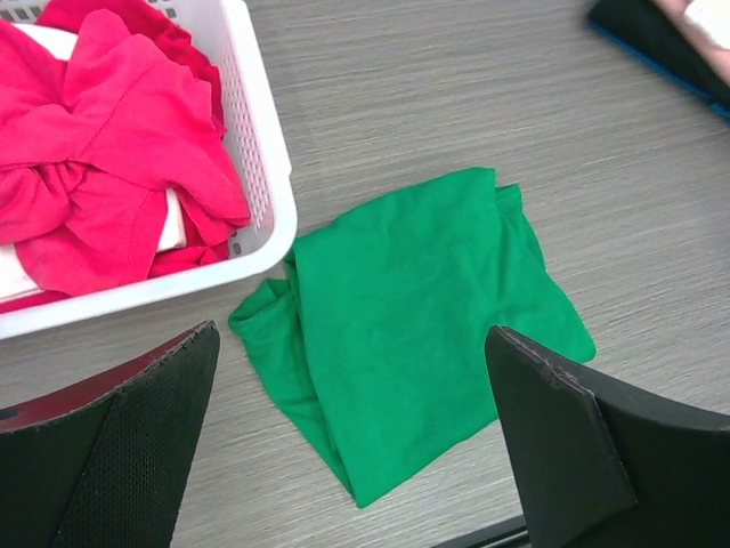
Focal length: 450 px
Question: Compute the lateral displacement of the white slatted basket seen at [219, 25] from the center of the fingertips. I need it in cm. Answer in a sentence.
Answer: For the fingers to line up with the white slatted basket seen at [219, 25], the hand should shift 10.7 cm to the left.

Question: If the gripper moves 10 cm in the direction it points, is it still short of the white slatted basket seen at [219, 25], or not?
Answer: Yes.

